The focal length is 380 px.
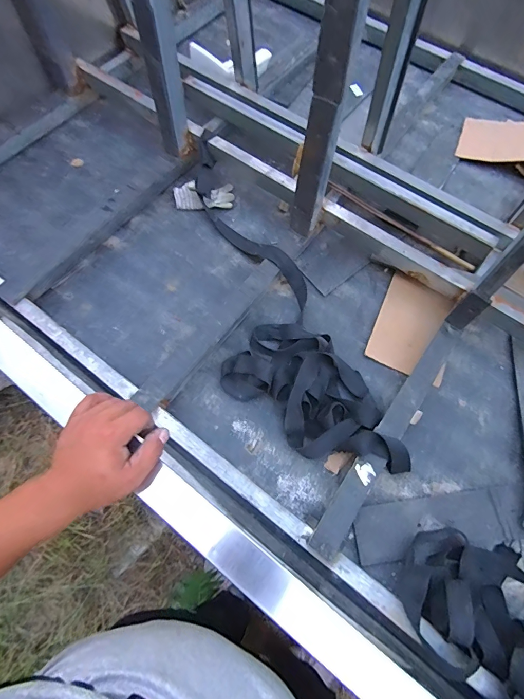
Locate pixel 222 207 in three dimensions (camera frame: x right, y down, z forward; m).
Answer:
(-0.107, -0.391, 1.038)

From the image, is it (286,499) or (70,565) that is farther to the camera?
(70,565)

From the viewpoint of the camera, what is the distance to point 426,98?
1097 millimetres

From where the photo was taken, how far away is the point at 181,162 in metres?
1.03

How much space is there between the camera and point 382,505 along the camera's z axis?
773 millimetres

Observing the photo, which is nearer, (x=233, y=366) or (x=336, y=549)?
(x=336, y=549)

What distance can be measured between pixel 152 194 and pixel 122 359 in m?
0.46

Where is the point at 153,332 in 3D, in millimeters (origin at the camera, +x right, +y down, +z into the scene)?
(-245, -41, 890)

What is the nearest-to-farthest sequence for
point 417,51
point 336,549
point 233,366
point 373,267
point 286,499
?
point 336,549
point 286,499
point 233,366
point 373,267
point 417,51

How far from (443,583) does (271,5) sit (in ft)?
5.82

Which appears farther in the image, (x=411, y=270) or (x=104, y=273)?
(x=104, y=273)

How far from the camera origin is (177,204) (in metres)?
1.03

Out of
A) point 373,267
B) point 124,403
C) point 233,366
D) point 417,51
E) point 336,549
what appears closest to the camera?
point 124,403

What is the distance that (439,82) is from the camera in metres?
1.11

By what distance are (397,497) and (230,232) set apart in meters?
0.74

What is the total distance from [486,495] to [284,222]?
0.80 meters

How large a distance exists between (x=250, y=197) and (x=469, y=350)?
707 mm

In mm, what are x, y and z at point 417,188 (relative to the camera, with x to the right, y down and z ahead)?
(378, -389, 881)

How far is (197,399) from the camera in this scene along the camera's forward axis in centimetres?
87.5

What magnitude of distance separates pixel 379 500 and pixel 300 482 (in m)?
0.16

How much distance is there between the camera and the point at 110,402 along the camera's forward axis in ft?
1.59

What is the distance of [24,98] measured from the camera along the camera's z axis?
106.9cm

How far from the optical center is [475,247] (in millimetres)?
938
